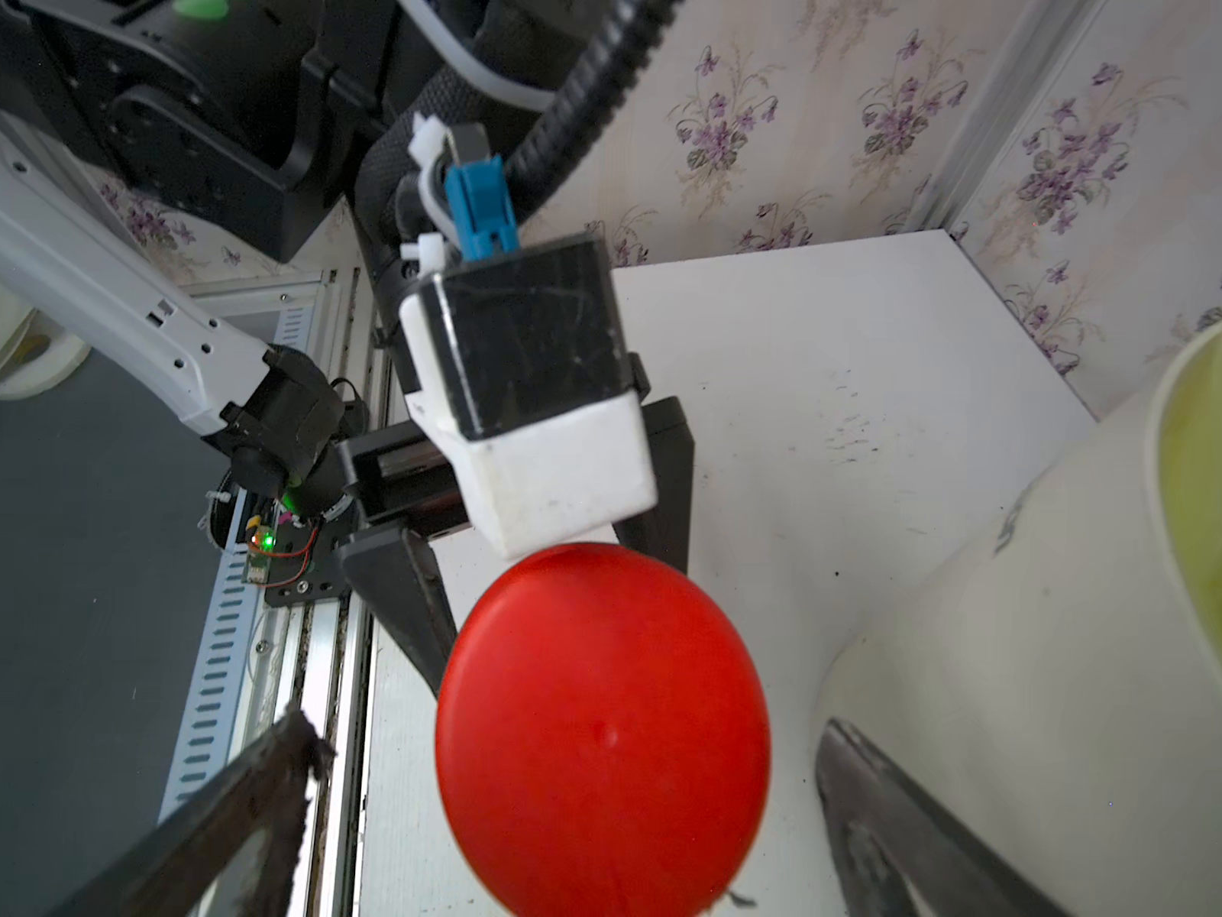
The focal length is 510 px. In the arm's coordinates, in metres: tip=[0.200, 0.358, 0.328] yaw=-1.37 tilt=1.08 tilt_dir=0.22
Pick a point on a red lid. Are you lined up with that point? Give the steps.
Red lid: pixel (605, 724)
Spot straight below the gripper: (560, 753)
Offset right in the image ≈ 0.009 m
Offset up in the image ≈ 0.004 m
Image right, in the arm's axes = (cos(yaw), sin(yaw)) = (cos(-1.37), sin(-1.37)) = (0.199, -0.980)
Image up, in the arm's axes = (-sin(yaw), cos(yaw)) = (0.980, 0.199)
Move = offset right · image right + offset up · image up = 0.009 · (0.199, -0.980) + 0.004 · (0.980, 0.199) = (0.006, -0.008) m
New position = tip + move = (0.200, 0.358) + (0.006, -0.008) = (0.206, 0.350) m
Length of the move = √(0.006² + (-0.008)²) = 0.010 m
Lined up (within 0.02 m)? 0.010 < 0.02, so yes
